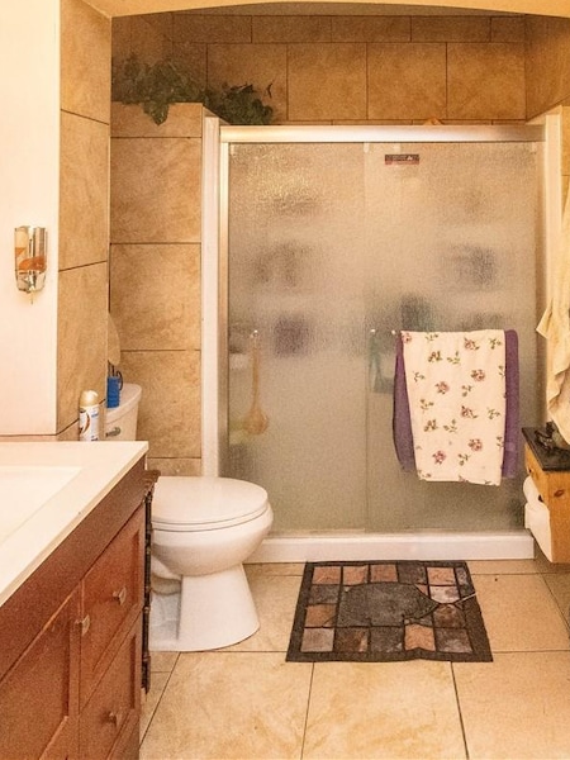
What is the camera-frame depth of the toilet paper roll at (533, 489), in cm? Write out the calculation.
Edges: (528, 476), (538, 502)
Actual span parallel to the image plane ≈ 10.4 cm
Span in pixels = √((538 − 528)² + (502 − 476)²) = 28 px
Focal length ≈ 720 px
Depth = focal length × actual span / span in pixels = 720 × 10.4 / 28 = 267.4 cm
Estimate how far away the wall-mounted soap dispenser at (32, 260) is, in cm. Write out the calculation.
Edges: (30, 226), (30, 294)
Actual span parallel to the image plane ≈ 16.8 cm
Span in pixels = 294 − 226 = 68 px
Depth = focal length × actual span / span in pixels = 720 × 16.8 / 68 = 177.9 cm
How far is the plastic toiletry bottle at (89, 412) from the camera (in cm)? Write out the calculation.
Edges: (89, 389), (89, 441)
Actual span parallel to the image plane ≈ 13.6 cm
Span in pixels = 441 − 389 = 52 px
Depth = focal length × actual span / span in pixels = 720 × 13.6 / 52 = 188.3 cm
